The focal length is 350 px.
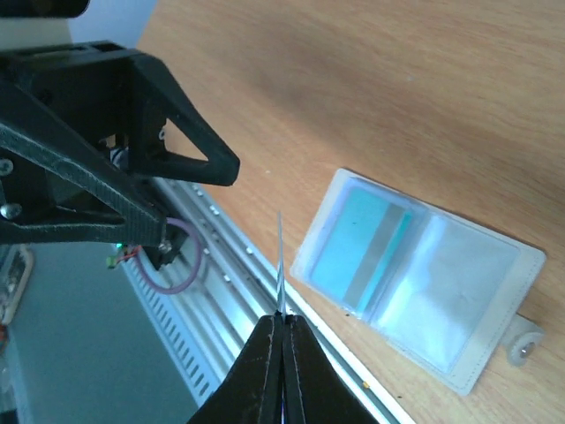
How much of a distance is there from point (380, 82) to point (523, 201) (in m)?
0.14

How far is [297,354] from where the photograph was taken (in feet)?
0.23

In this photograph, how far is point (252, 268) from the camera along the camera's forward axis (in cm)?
34.7

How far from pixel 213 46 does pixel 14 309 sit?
0.63 metres

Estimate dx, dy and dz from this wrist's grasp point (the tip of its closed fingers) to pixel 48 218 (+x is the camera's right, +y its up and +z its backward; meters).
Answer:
(-0.096, 0.030, -0.047)

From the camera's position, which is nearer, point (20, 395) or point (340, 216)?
point (340, 216)

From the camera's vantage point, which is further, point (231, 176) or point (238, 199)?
point (238, 199)

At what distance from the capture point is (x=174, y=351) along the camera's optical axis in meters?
0.39

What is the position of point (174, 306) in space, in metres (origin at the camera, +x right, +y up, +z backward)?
(-0.121, -0.112, -0.398)

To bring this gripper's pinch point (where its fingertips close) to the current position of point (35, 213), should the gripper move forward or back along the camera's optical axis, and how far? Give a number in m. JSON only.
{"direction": "forward", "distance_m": 0.049}

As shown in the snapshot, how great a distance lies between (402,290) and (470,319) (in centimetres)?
4.6

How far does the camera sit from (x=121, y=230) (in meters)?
0.13

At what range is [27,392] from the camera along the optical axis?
581 mm

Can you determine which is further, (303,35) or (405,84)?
(303,35)

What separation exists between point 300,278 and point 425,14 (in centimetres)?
24.1

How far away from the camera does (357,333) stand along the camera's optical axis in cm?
27.1

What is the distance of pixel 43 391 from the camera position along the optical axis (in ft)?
1.81

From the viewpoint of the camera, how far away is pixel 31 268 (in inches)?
25.66

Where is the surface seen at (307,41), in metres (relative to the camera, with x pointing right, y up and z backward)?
(0.028, 0.168, -0.346)

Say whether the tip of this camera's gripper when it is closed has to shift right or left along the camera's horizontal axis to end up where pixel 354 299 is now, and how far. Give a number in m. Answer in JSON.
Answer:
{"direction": "right", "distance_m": 0.057}

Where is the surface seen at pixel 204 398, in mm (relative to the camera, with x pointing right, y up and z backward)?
(-77, -192, -349)

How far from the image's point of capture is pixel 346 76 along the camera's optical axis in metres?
0.31

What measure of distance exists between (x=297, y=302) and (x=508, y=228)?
0.17 metres

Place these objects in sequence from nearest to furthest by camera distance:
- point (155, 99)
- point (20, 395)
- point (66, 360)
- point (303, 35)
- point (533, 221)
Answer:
point (155, 99)
point (533, 221)
point (303, 35)
point (66, 360)
point (20, 395)

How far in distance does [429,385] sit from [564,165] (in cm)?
16.6

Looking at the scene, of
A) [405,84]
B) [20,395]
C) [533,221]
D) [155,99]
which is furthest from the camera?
[20,395]

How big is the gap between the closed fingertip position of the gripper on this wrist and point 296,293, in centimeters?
21.9
